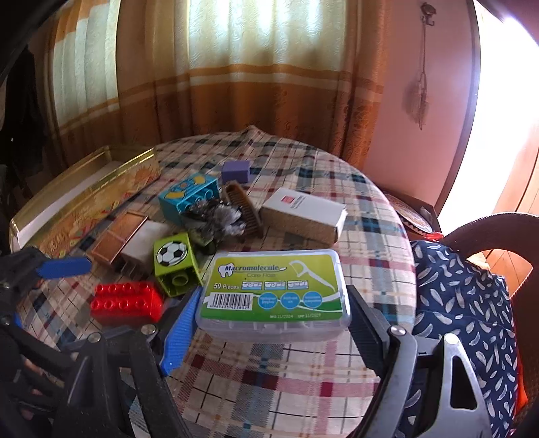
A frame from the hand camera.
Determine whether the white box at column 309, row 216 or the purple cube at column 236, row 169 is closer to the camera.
The white box
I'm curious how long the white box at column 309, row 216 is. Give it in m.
0.08 m
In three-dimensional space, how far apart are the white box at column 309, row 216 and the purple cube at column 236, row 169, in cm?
14 cm
